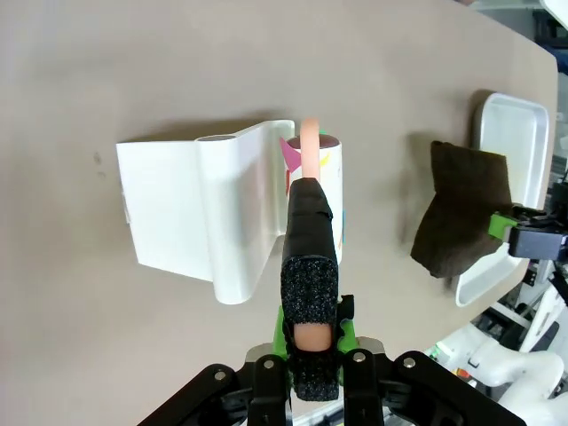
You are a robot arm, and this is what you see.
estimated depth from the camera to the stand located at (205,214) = 18.6cm
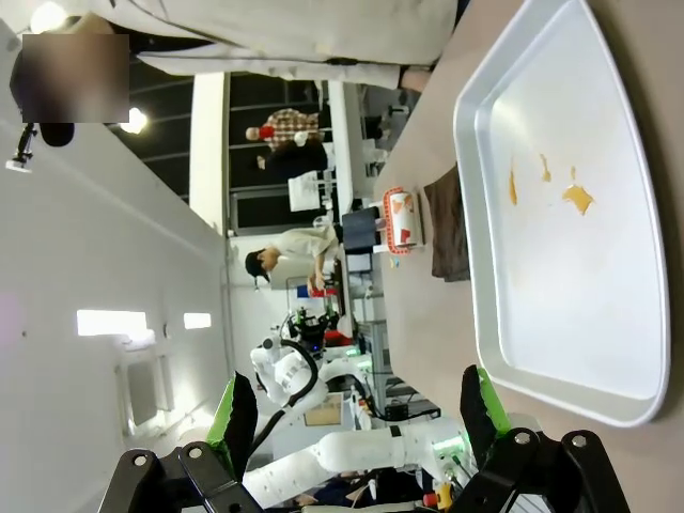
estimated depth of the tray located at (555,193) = 32.3cm
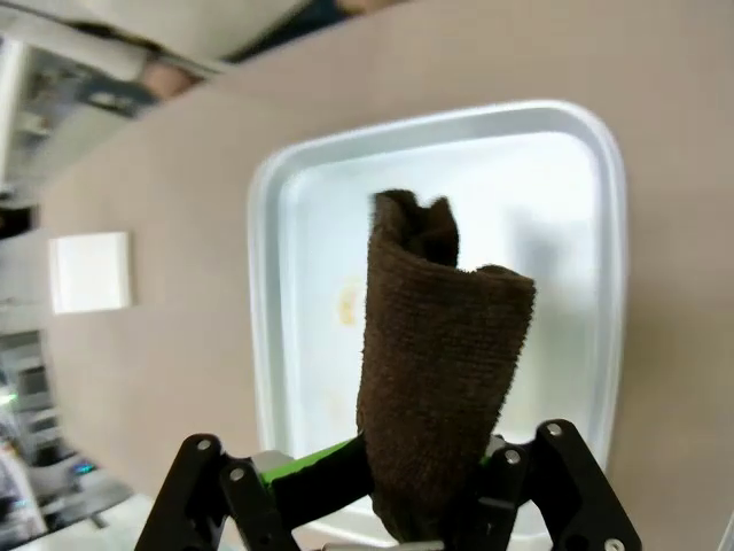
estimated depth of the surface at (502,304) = 8.0cm
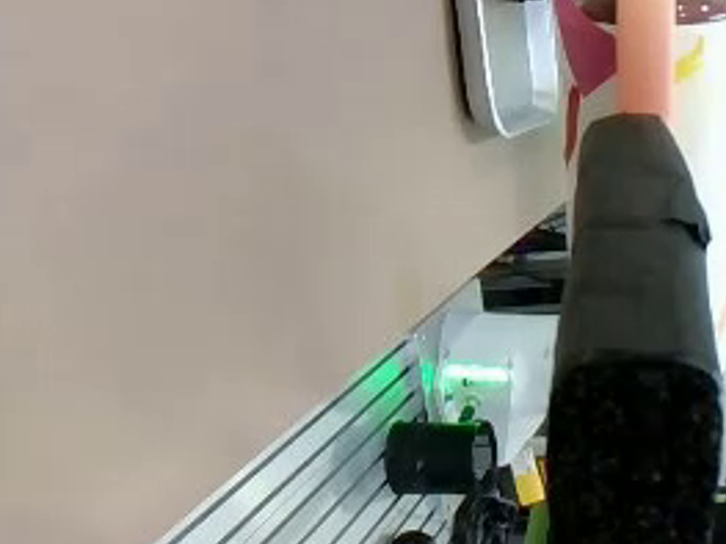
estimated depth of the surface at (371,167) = 69.8cm
